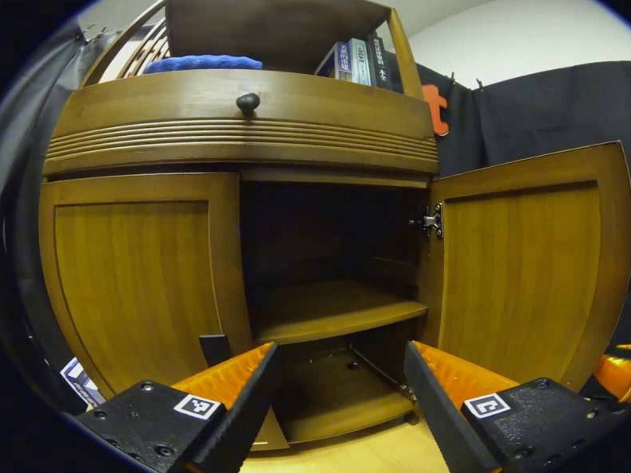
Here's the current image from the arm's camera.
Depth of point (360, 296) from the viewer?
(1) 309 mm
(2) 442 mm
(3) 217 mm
(2) 442 mm
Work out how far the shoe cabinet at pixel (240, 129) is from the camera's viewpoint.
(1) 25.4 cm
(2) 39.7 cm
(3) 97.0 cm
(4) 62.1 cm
(1) 25.4 cm
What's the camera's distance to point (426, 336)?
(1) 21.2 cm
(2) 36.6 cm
(2) 36.6 cm
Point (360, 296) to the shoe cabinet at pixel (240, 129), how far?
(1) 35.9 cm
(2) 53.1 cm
(1) 35.9 cm
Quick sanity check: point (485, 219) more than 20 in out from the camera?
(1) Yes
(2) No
(2) No
